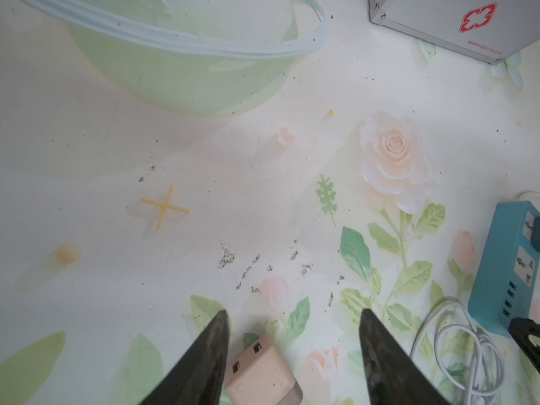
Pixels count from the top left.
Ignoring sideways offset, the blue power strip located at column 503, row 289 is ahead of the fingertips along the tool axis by 12 centimeters.
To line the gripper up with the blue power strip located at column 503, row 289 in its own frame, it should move 23 centimeters to the right and 12 centimeters down.
